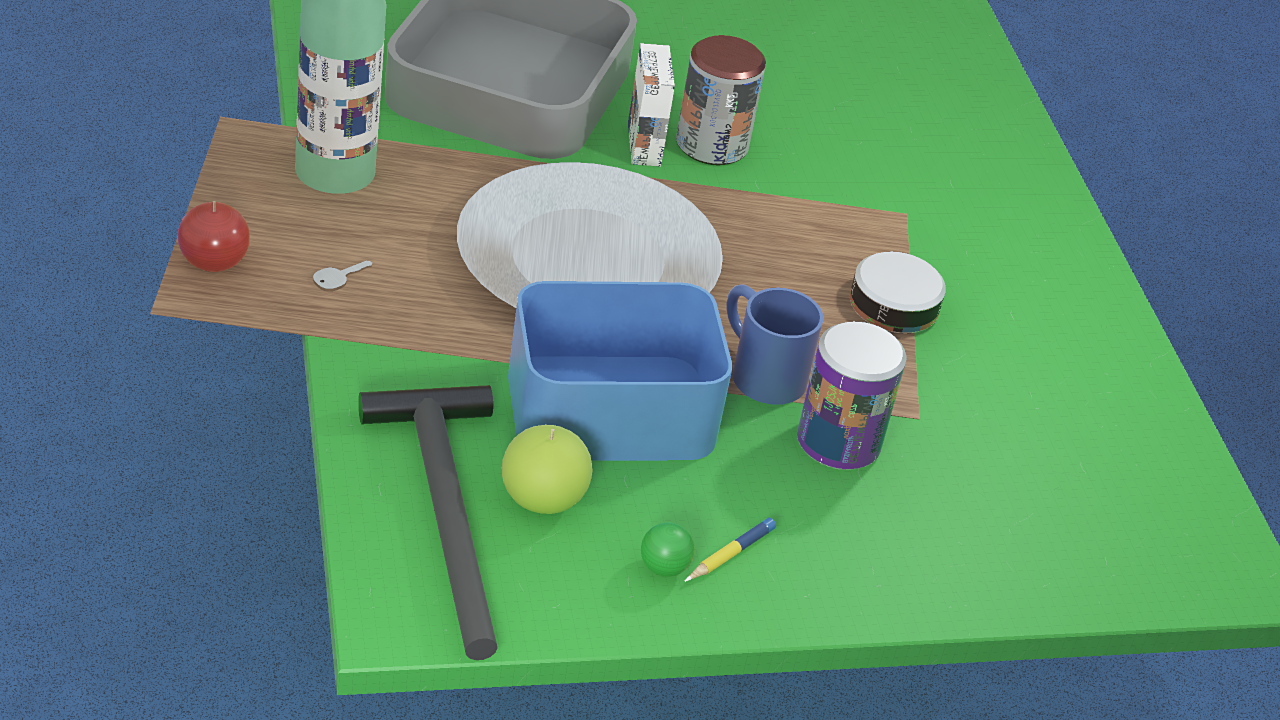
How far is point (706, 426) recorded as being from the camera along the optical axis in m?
1.83

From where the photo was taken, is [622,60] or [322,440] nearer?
[322,440]

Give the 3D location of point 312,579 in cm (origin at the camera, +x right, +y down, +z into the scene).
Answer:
(-37.4, 25.1, 250.1)

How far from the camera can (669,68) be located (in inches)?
83.48

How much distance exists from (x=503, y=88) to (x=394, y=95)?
12.2 cm

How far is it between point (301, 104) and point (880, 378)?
608 millimetres

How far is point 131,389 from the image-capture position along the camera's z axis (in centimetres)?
269.7

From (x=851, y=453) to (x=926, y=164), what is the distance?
483 millimetres

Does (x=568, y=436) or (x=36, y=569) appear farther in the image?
(x=36, y=569)

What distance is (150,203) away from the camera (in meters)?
2.98

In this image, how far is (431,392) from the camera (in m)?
1.83

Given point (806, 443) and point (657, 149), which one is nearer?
point (806, 443)

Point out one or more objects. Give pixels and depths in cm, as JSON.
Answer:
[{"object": "bin", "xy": [621, 350], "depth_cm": 192.8}, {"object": "mug", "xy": [774, 342], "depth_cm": 187.1}]

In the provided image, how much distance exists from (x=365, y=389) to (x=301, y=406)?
0.87 m

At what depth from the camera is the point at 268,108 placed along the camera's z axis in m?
3.18

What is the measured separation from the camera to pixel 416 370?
188.9 centimetres

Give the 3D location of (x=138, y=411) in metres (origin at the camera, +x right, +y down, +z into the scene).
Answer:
(-0.612, 0.063, 2.669)

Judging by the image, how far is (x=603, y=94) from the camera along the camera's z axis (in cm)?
218.9
